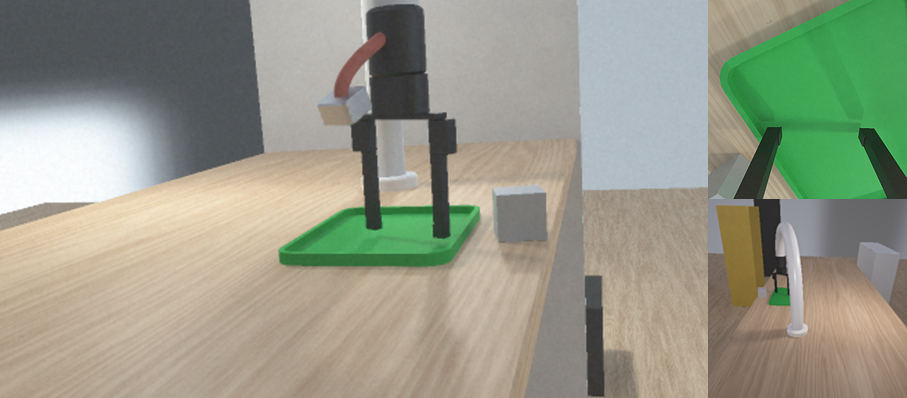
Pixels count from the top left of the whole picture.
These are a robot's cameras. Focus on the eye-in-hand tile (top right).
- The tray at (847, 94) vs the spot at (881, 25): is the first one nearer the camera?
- nope
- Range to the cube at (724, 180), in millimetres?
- 147 mm
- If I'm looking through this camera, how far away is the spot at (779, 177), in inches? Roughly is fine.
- 8 in
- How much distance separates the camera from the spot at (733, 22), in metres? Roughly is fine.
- 0.13 m
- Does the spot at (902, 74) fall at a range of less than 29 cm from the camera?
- yep
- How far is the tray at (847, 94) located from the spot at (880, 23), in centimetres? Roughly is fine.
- 6 cm
